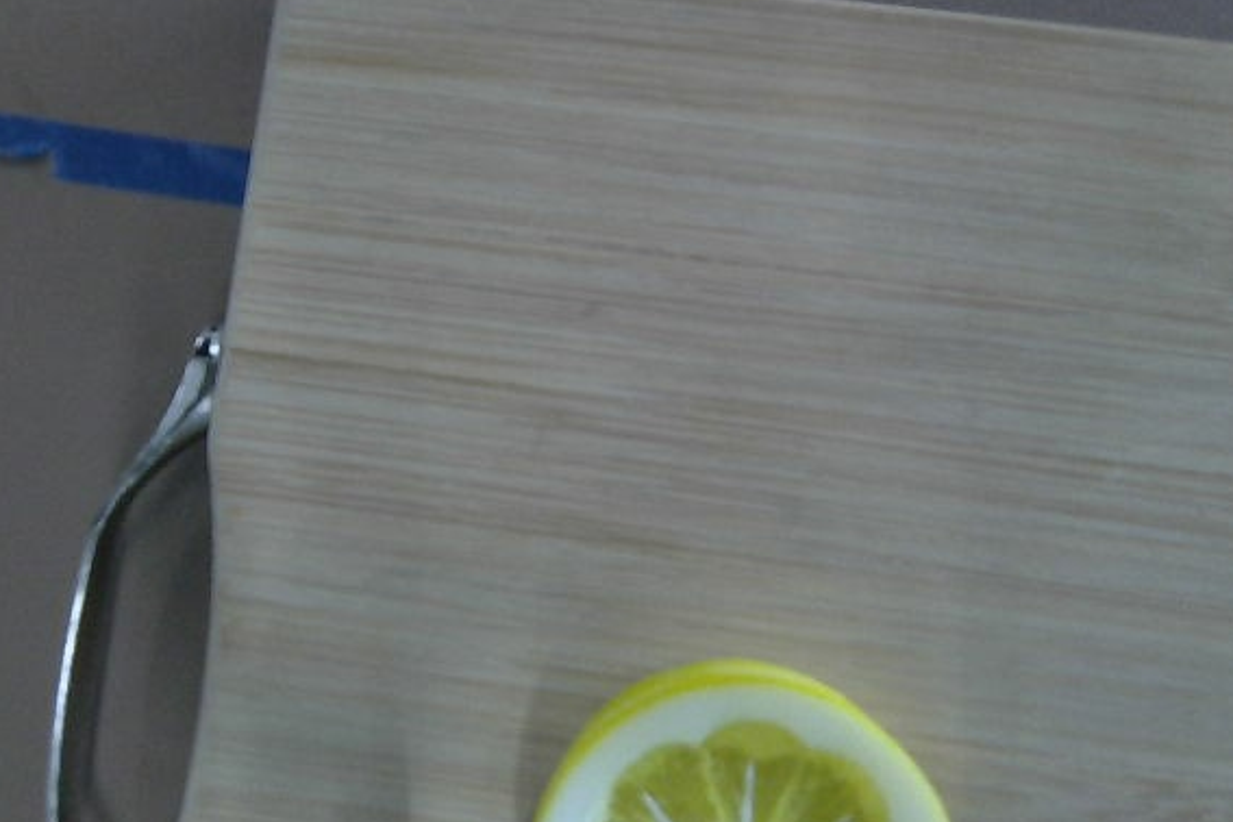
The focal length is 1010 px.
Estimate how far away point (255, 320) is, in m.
0.161
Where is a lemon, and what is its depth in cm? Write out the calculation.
Location: (725, 762)
Opposite edges: (559, 765), (916, 765)
Span in the image = 916 - 559 = 357 px
True span ≈ 5.0 cm
Depth = focal length · true span / span in the image = 1010 · 5.0 / 357 = 14.1 cm
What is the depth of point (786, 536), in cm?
15.6
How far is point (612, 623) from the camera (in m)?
0.156
